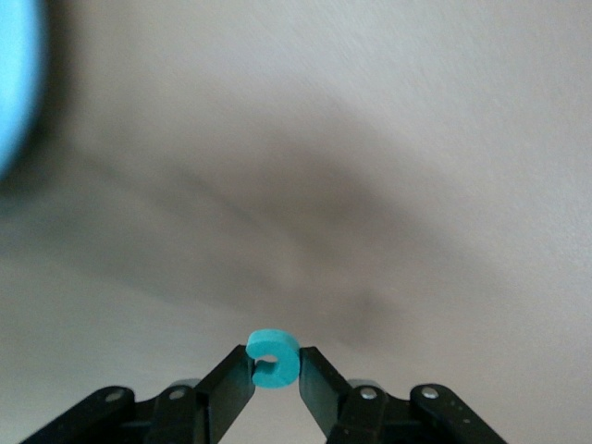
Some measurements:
For the surface at [22, 162] and the surface at [136, 335], whose distance to the camera is larger?
Answer:
surface at [136, 335]
For the surface at [304, 328] and the surface at [253, 178], whose distance to the camera is larger?
Answer:
surface at [304, 328]
For the surface at [87, 34] and the surface at [67, 288], whose distance to the camera is larger?
Answer:
surface at [67, 288]
So how far away from us is the surface at [277, 279] in this picture in millimeters? Digits only.
Answer:
177
The surface at [136, 335] and the surface at [304, 328]: distance in millimeters? Digits only.
Answer:
92
